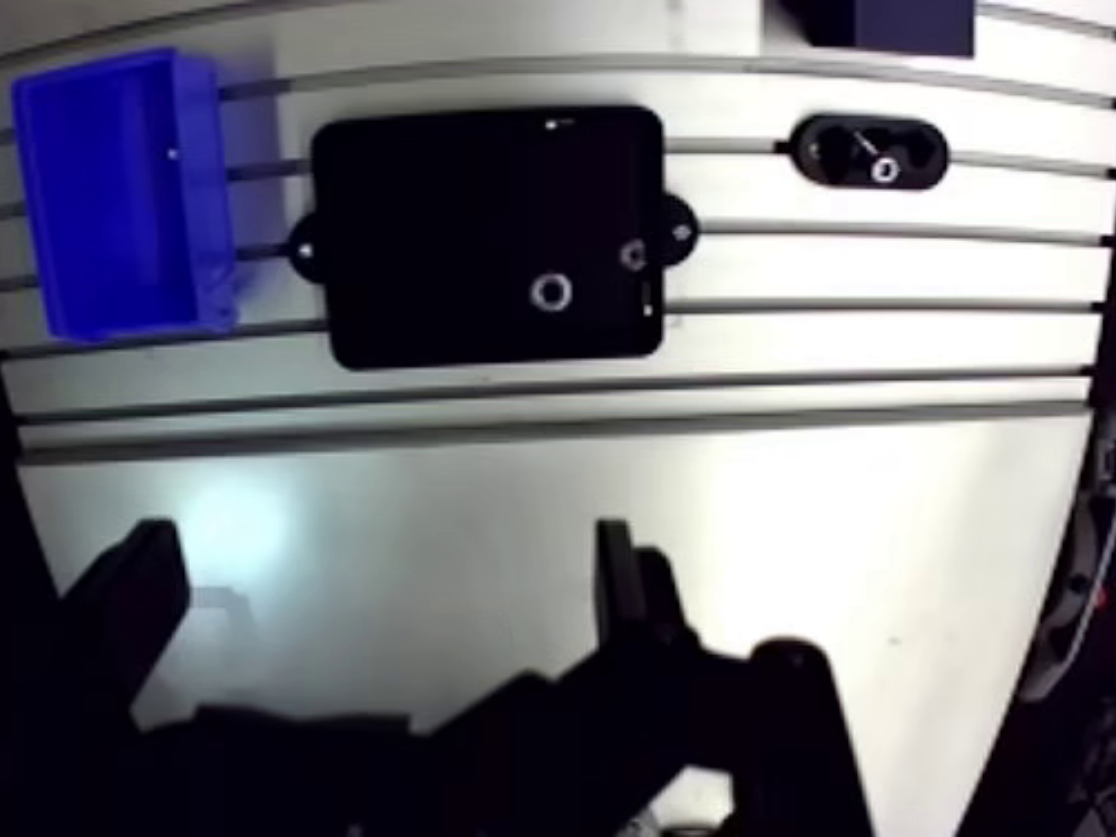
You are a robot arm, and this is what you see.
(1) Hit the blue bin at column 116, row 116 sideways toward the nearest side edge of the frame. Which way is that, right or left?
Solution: left
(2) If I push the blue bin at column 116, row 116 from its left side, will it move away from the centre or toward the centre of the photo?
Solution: toward the centre
